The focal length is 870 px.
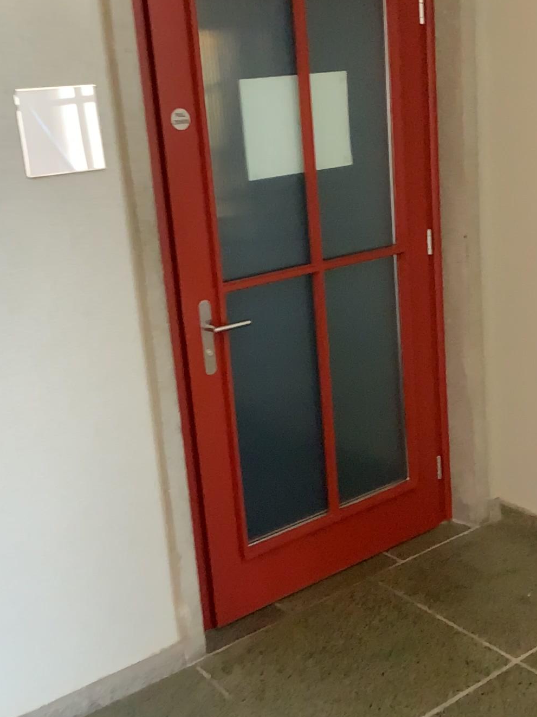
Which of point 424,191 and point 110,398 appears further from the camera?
point 424,191

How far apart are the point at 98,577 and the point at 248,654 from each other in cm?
56

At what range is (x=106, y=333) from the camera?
2.36 m

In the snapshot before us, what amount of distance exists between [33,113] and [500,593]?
6.80ft

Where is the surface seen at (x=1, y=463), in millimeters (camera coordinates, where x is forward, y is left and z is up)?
(2243, 694, -272)

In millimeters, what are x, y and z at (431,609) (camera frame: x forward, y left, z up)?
(2837, -522, -803)

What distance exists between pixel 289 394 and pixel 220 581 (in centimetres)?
64

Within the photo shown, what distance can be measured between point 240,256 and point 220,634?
1198mm

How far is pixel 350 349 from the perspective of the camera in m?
3.01

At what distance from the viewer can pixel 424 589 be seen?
2.96 m

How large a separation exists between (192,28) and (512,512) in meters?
2.15

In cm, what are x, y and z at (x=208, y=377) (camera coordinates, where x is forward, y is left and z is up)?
(264, 18, -6)

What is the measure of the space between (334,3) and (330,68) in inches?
7.8

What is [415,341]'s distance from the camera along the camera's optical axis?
3.18 m

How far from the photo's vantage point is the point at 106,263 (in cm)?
232

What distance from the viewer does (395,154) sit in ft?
9.77

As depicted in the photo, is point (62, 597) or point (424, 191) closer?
point (62, 597)

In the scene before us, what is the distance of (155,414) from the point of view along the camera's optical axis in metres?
2.49

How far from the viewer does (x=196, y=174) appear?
2.48 meters

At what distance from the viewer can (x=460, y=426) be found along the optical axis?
3.35 meters
